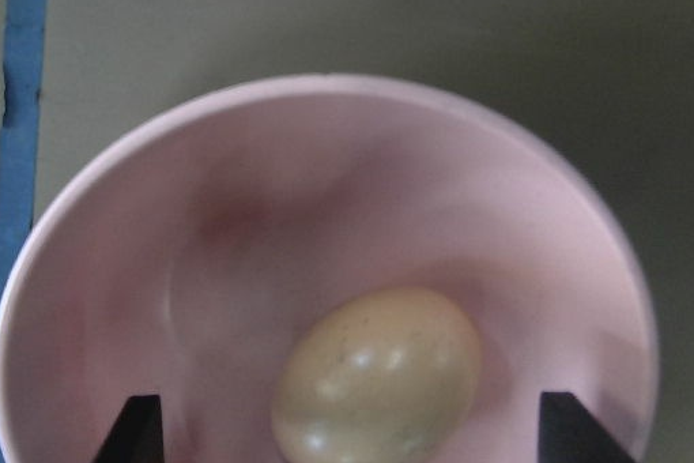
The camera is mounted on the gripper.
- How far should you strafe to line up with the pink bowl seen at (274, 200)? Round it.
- left: 2 centimetres
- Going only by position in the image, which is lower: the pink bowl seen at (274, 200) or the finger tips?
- the finger tips
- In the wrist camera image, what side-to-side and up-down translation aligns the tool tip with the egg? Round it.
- right: 1 centimetre, then up: 1 centimetre
